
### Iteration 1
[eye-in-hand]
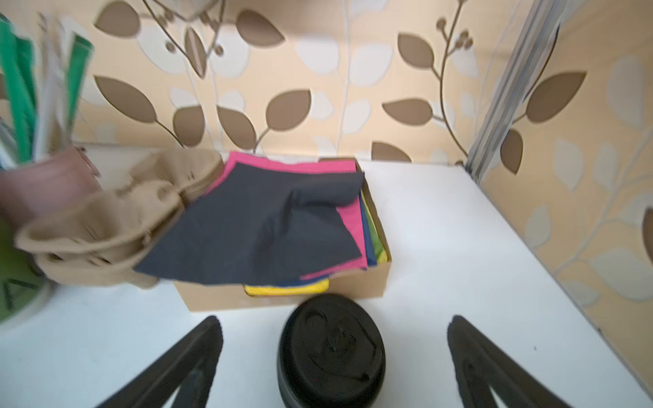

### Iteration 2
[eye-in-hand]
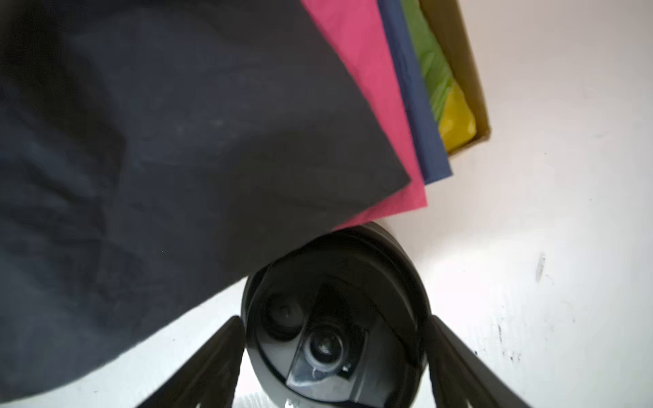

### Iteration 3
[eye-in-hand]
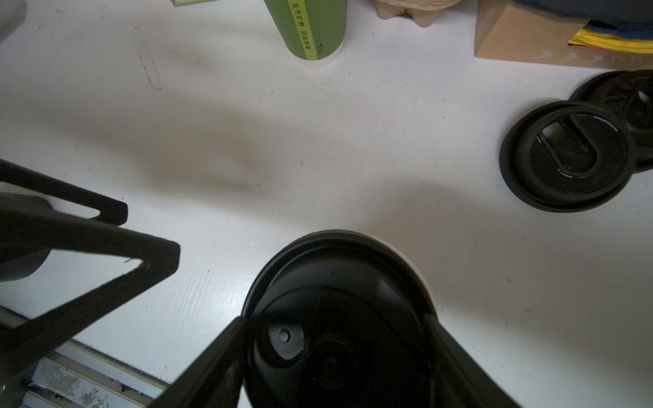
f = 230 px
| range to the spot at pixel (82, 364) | 221 mm |
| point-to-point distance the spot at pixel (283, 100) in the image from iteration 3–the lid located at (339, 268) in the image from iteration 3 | 209 mm |
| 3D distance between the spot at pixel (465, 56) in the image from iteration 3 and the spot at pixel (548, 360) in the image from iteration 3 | 268 mm |
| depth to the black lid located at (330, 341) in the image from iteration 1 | 179 mm |
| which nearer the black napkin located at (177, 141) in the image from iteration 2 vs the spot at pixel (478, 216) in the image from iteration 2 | the black napkin located at (177, 141) in the image from iteration 2 |
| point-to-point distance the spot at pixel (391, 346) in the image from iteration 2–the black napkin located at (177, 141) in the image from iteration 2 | 102 mm |
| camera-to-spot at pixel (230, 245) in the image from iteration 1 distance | 211 mm |
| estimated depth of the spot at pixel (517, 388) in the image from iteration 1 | 60 mm |
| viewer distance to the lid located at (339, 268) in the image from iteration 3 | 85 mm |
